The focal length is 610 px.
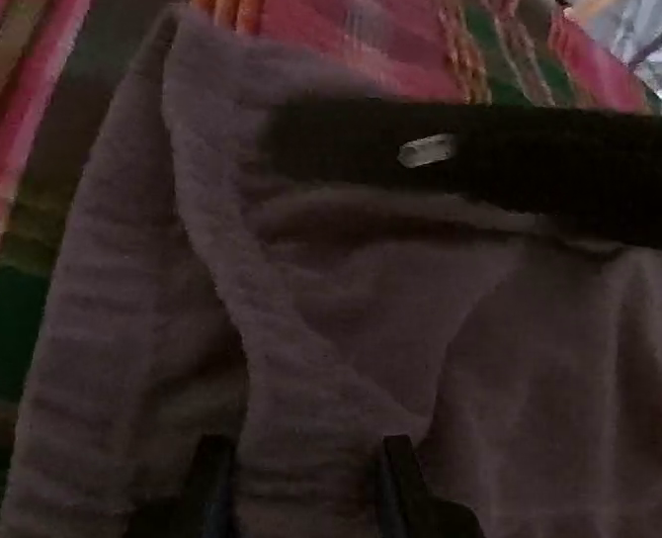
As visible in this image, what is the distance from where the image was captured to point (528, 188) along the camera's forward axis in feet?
0.314

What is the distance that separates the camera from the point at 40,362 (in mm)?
116

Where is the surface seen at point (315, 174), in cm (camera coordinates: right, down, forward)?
(-0.3, -1.9, 12.4)

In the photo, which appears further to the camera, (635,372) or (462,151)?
(635,372)

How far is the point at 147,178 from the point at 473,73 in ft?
0.690

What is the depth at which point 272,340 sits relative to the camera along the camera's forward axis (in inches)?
5.46

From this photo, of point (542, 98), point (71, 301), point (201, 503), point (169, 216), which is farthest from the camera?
point (542, 98)

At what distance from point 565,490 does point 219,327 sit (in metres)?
0.125

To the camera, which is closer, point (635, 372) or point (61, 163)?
point (61, 163)

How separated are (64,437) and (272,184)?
0.304ft

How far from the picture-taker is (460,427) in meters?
0.166

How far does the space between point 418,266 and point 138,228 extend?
0.280ft

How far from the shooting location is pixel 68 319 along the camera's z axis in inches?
4.88

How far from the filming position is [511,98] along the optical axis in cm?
31.6

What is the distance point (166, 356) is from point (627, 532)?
6.79 inches

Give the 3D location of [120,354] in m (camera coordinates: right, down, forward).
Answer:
(-0.046, 0.018, 0.127)

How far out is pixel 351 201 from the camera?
0.593 ft

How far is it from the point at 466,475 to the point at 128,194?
11.7 centimetres

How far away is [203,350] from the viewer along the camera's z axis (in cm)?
13.5

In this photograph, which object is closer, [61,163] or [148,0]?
[61,163]

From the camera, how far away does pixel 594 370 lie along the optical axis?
0.693 feet

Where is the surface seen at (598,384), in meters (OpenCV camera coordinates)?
(0.099, 0.042, 0.208)

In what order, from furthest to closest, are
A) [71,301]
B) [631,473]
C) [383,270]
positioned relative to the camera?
[631,473]
[383,270]
[71,301]
